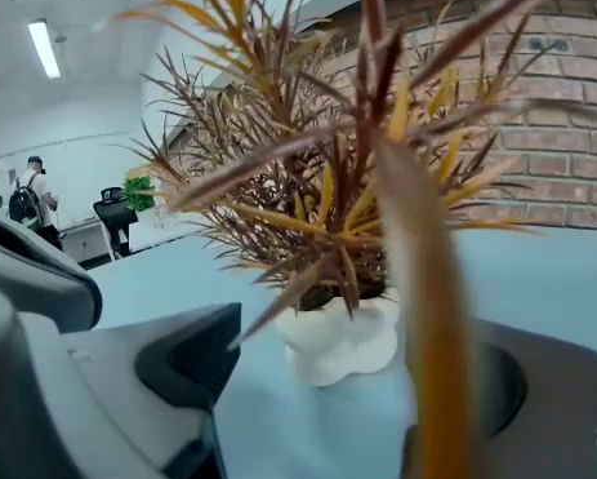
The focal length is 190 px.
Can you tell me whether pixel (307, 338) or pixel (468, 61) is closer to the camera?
pixel (307, 338)
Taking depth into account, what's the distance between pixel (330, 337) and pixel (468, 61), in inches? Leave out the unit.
23.9
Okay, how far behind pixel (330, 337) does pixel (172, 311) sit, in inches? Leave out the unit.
4.8
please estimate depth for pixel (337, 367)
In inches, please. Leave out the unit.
5.2
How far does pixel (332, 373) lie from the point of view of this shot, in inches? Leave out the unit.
5.3
